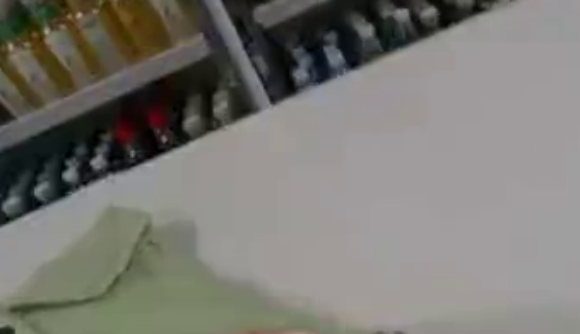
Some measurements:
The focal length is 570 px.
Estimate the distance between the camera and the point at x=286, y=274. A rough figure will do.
310 mm
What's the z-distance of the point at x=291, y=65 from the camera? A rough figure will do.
1305 mm
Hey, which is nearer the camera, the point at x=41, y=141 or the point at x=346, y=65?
the point at x=346, y=65
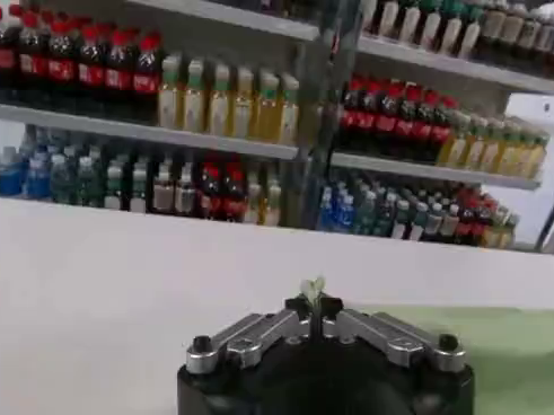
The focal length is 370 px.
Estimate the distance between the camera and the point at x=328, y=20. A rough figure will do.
1044 mm
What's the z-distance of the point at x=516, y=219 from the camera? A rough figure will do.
1463 mm
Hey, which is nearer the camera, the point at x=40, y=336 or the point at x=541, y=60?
the point at x=40, y=336
